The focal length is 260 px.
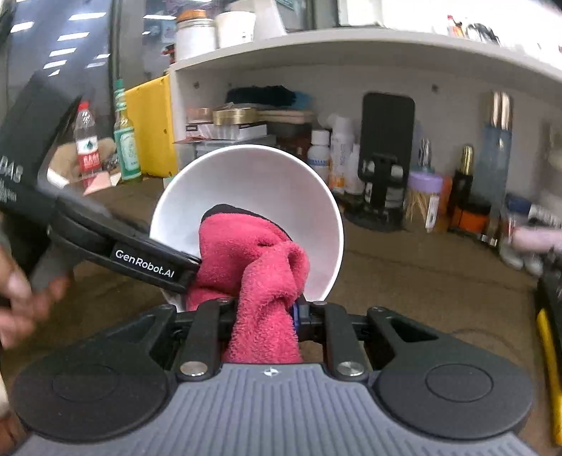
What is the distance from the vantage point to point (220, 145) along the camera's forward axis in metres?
0.402

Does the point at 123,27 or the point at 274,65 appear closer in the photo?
the point at 274,65

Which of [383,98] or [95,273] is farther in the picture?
[383,98]

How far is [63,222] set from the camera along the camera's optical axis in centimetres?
8.8

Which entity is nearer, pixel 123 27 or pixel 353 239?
pixel 353 239

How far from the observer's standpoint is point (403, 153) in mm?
295

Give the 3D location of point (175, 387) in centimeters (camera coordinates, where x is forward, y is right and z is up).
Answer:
(4.9, -2.4, -3.7)

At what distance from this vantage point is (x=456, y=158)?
358 mm

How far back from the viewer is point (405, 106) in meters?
0.269

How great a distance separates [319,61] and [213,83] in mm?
234

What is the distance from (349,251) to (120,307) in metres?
0.232

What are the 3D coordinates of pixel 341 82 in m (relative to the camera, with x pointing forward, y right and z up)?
(0.425, 0.113, 0.269)

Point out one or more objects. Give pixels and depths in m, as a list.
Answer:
- pink cloth (246, 253): 0.130 m
- white shelf (353, 51): 0.292 m
- black phone stand (387, 157): 0.303 m
- yellow box (154, 122): 0.479 m
- bowl (246, 182): 0.177 m
- purple-lidded jar (424, 196): 0.285 m

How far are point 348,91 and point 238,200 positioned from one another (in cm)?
36.9

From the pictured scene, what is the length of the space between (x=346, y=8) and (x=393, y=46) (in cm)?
280.5

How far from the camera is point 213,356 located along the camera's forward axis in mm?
62

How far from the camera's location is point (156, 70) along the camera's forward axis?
3.176 ft

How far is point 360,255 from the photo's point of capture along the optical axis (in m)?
0.267
